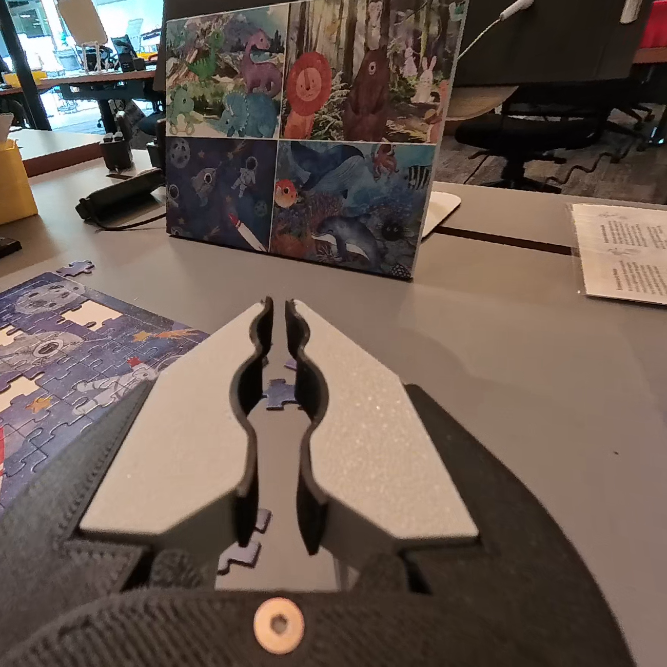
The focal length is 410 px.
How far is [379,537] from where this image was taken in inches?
2.58

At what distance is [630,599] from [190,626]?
7.68 inches

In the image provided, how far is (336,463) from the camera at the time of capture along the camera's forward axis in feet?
0.248

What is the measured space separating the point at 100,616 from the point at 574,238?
495 millimetres

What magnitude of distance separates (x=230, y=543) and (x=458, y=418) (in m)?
0.201

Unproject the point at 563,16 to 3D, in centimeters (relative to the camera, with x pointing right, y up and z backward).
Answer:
(16.1, 22.8, -32.7)

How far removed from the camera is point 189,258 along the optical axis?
43.5cm

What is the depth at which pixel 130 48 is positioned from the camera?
2.476m

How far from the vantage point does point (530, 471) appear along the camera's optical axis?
8.77 inches

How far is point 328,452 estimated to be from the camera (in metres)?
0.078

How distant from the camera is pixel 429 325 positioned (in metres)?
0.329

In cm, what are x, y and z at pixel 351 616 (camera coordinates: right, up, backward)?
(0.2, -3.5, -5.1)

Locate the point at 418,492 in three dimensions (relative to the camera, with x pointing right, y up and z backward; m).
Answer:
(0.014, -0.027, -0.073)

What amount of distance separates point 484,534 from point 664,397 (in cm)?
26.0

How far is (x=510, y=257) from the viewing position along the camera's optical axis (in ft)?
1.375

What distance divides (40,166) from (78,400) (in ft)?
2.541

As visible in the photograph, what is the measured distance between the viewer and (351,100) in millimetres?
366
